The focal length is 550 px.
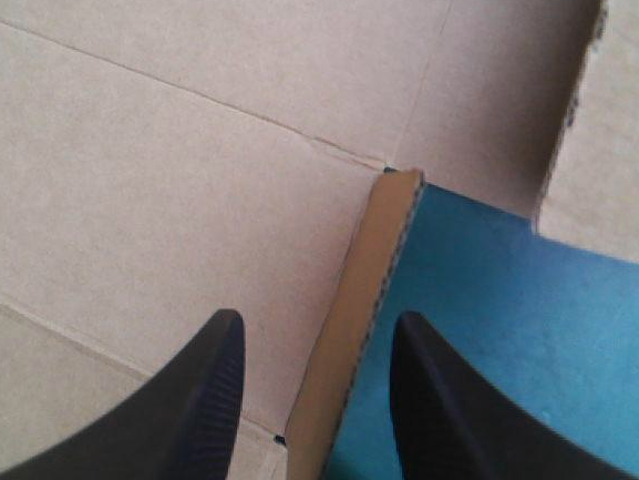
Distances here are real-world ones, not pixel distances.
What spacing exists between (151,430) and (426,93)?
0.137 metres

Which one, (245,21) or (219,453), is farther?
(245,21)

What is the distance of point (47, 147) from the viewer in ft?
0.676

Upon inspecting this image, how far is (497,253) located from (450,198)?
0.023 metres

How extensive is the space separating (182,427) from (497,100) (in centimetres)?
14.1

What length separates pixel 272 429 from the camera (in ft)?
0.660

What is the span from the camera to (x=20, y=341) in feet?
0.714

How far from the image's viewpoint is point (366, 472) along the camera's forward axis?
20.0 cm

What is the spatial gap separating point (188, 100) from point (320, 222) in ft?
0.211

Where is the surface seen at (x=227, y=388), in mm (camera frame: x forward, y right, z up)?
(104, -17, -27)

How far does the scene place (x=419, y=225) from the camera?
7.23 inches

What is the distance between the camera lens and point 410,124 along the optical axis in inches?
7.03

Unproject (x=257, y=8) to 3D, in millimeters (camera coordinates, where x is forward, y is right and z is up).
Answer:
(183, -21, 79)

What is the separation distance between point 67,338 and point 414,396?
16.0cm

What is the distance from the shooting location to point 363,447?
7.82 inches

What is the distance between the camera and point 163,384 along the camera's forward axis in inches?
3.46

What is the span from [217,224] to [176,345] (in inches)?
1.88

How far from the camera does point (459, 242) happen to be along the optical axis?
18.2cm

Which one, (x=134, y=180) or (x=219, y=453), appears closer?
(x=219, y=453)

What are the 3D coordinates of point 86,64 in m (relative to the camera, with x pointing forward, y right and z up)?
(0.199, -0.086, 0.065)

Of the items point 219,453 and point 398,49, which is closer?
point 219,453
